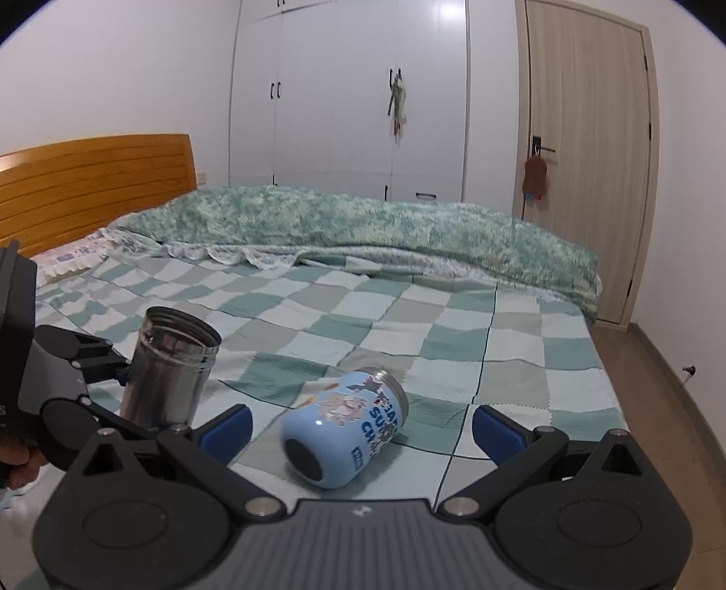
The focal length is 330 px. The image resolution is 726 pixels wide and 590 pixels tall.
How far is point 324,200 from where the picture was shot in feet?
3.388

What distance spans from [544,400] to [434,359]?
175mm

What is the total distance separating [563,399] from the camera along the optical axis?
367 mm

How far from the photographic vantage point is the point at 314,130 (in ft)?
6.325

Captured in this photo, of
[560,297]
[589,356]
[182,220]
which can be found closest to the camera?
[589,356]

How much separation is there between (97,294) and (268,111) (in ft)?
6.286

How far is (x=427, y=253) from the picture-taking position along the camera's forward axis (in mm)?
814

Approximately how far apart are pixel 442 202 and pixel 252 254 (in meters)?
1.336

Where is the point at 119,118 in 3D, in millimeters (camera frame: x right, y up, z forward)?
(-1383, 1186, 1247)

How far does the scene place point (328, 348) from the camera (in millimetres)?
514

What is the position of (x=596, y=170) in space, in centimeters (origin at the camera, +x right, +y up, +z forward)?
(132.7, 89.7, 143.0)

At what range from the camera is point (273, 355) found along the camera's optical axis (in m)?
0.470

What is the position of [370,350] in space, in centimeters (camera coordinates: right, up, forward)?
(1.0, -3.4, 51.7)

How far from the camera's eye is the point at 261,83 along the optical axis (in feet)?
6.181

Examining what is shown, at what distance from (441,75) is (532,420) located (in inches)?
78.47

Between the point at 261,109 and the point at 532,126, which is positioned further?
the point at 261,109

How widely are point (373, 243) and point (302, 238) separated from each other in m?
0.214

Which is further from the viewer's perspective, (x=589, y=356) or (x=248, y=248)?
(x=248, y=248)

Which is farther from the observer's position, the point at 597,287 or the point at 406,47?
the point at 406,47

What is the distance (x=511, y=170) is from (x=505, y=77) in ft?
1.915

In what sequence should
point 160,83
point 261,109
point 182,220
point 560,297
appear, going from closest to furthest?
point 560,297 < point 182,220 < point 160,83 < point 261,109

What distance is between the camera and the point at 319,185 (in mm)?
2075

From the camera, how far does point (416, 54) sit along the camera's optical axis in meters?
1.506
